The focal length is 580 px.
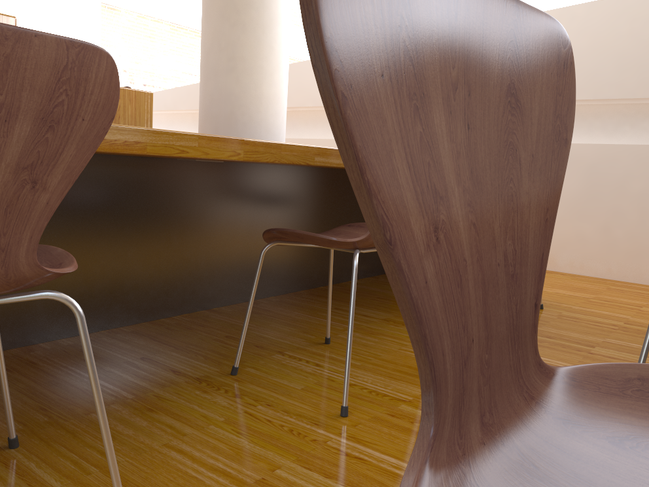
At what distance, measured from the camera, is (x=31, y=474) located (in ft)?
3.27

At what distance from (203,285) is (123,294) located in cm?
34

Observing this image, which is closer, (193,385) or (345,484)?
(345,484)

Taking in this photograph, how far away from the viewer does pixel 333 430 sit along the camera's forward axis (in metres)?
1.24

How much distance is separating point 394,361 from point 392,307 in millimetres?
703

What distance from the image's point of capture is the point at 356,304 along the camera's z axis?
7.93 ft

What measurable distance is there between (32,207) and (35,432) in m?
0.63

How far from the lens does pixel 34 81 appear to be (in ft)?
2.24

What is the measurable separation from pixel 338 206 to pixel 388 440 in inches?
65.8

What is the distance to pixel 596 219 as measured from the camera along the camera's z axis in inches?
137

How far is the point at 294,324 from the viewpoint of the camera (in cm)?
206

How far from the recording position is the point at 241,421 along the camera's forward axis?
1.25 m

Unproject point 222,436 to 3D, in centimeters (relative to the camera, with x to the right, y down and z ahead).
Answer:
(-21, 39, 118)

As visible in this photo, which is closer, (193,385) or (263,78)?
(193,385)

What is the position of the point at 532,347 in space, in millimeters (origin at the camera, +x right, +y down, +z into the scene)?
(163, 81, 455)

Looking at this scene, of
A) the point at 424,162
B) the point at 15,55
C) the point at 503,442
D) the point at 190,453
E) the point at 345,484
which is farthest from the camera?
the point at 190,453

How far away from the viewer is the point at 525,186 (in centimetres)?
46

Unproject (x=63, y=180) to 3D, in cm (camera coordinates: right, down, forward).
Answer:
(-34, -8, 75)

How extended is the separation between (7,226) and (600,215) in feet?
11.2

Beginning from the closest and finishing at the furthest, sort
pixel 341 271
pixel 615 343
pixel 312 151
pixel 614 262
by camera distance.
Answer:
pixel 312 151 < pixel 615 343 < pixel 341 271 < pixel 614 262

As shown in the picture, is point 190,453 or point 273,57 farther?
point 273,57

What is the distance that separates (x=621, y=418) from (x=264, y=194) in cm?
199

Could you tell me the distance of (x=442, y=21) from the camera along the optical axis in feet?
1.16
